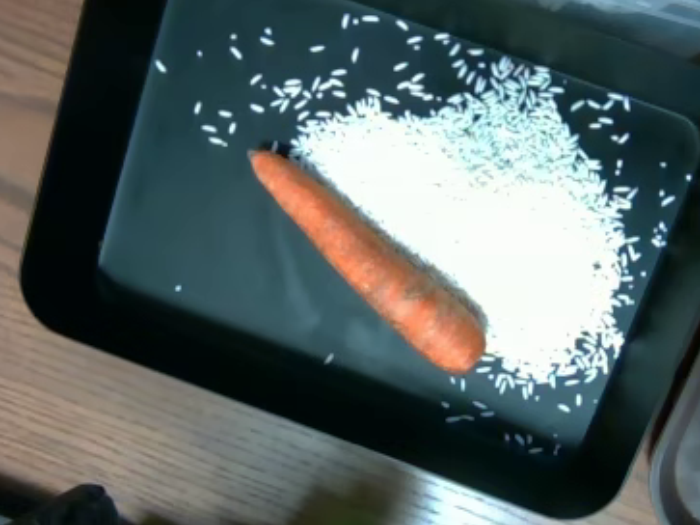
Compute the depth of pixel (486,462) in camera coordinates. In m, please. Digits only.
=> 0.278
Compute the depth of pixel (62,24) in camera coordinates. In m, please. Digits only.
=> 0.310
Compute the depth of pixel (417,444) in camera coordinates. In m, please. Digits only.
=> 0.279
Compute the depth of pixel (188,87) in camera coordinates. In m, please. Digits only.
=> 0.300
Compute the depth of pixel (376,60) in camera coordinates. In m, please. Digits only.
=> 0.282
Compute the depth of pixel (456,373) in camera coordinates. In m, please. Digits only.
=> 0.288
